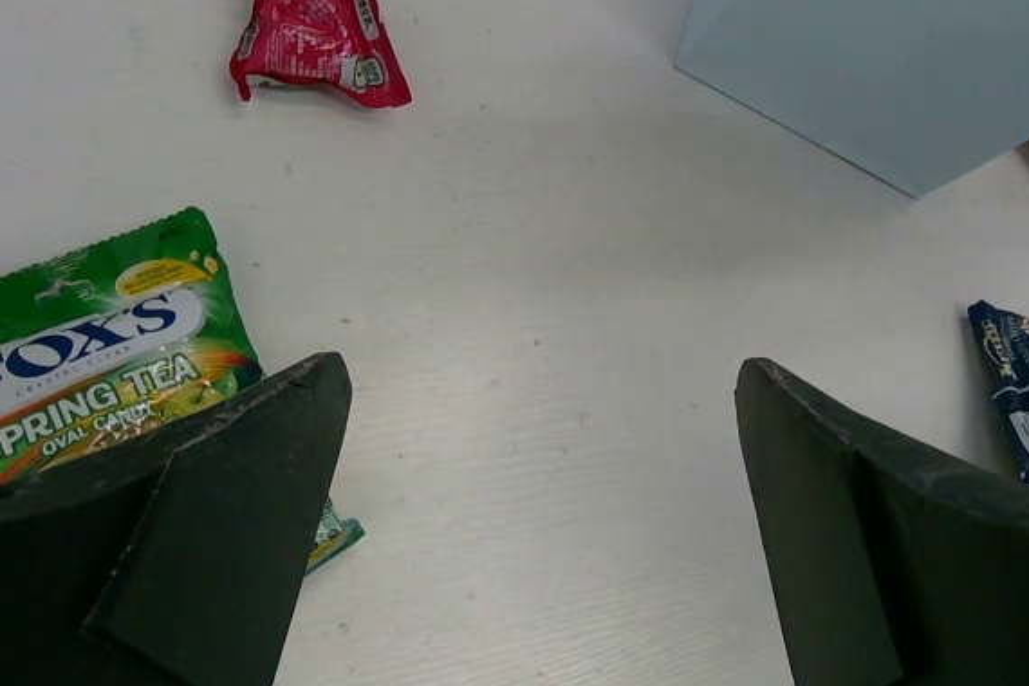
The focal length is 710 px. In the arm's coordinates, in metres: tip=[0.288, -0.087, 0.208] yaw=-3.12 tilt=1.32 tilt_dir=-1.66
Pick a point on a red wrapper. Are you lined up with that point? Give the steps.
Red wrapper: at (315, 31)
Spot straight below the gripper: (383, 489)
Gap right in the image ~ -0.061 m
Gap up in the image ~ 0.204 m
Image right, in the arm's axes = (cos(yaw), sin(yaw)) = (cos(-3.12), sin(-3.12)) = (-1.000, -0.022)
Image up, in the arm's axes = (-sin(yaw), cos(yaw)) = (0.022, -1.000)
Move = gap right * image right + gap up * image up = -0.061 * (-1.000, -0.022) + 0.204 * (0.022, -1.000) = (0.065, -0.203) m
Goal = tip + move = (0.288, -0.087) + (0.065, -0.203) = (0.353, -0.290) m
Length of the move = sqrt(0.065**2 + (-0.203)**2) = 0.213 m
Lined up (within 0.02 m)? 0.213 >= 0.02, so no
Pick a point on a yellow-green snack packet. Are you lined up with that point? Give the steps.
Yellow-green snack packet: at (121, 331)
Spot straight below the gripper: (383, 489)
Gap right in the image ~ -0.110 m
Gap up in the image ~ 0.049 m
Image right, in the arm's axes = (cos(yaw), sin(yaw)) = (cos(-3.12), sin(-3.12)) = (-1.000, -0.022)
Image up, in the arm's axes = (-sin(yaw), cos(yaw)) = (0.022, -1.000)
Move = gap right * image right + gap up * image up = -0.110 * (-1.000, -0.022) + 0.049 * (0.022, -1.000) = (0.111, -0.047) m
Goal = tip + move = (0.288, -0.087) + (0.111, -0.047) = (0.399, -0.134) m
Length of the move = sqrt(0.111**2 + (-0.047)**2) = 0.121 m
Lined up (within 0.02 m)? 0.121 >= 0.02, so no
